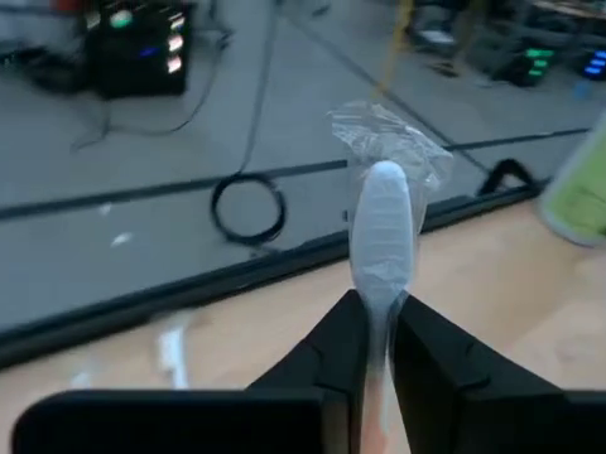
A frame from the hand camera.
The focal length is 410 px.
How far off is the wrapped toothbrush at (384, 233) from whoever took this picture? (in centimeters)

I'd say 9.5 cm.

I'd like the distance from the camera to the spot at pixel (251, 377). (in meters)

About 0.319 m.

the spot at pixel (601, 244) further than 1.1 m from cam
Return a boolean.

false

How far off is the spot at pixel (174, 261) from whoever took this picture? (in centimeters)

It's roughly 149.2 cm from the lens.

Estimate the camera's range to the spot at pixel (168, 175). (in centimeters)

185.1 cm.

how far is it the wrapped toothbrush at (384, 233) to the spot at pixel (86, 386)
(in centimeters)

Straight line: 27.4 cm.

